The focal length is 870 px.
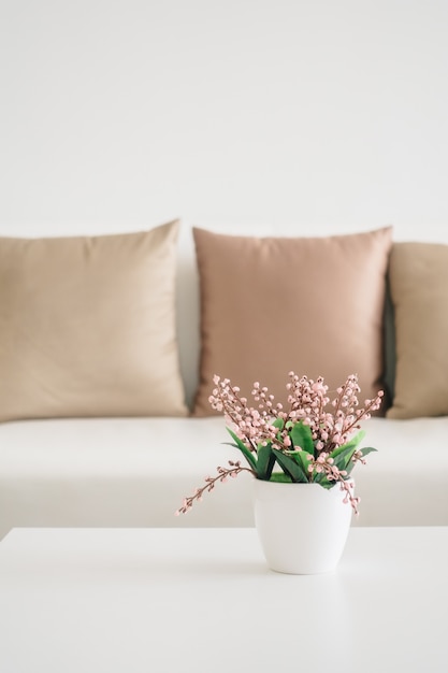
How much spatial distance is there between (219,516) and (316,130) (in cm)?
170

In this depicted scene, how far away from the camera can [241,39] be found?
3.11m

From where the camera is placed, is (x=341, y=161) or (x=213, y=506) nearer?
(x=213, y=506)

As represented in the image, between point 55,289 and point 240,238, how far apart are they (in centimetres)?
58

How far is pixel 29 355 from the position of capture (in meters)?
2.47

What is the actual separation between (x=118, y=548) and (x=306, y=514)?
32cm

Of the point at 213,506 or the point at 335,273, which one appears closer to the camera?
the point at 213,506

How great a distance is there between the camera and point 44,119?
310 cm

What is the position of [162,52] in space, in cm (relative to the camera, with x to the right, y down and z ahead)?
(-22, -101, 310)

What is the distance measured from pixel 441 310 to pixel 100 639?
176cm

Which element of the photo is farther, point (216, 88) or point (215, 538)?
point (216, 88)

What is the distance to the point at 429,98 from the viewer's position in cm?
312

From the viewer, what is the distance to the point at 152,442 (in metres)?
2.10

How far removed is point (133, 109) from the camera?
3.09m

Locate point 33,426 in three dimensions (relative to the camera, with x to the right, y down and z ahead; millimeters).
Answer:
(-512, 241, 2336)

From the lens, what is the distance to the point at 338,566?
1.22 metres

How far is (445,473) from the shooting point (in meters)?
1.91

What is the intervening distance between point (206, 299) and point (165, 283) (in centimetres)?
13

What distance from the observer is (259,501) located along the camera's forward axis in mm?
1206

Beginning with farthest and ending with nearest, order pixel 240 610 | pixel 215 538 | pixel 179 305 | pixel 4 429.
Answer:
pixel 179 305, pixel 4 429, pixel 215 538, pixel 240 610

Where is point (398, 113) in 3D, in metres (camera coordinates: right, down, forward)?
(0.62, -0.80, 3.12)

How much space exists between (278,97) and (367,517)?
175 centimetres

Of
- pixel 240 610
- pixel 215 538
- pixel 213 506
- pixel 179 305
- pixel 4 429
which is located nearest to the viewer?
pixel 240 610
